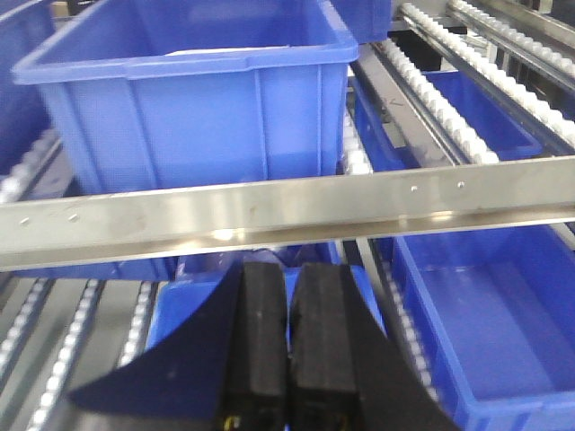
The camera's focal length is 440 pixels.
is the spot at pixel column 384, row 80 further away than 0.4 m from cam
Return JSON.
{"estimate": true}
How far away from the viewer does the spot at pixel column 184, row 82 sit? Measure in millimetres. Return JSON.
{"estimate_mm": 464}
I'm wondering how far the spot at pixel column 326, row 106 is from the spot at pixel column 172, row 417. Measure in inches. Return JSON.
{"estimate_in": 18.0}
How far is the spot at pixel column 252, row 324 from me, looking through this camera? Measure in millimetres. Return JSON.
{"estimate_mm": 91}
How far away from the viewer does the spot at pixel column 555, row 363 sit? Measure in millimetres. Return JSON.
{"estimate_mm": 912}
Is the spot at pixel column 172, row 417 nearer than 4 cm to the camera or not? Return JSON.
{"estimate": false}
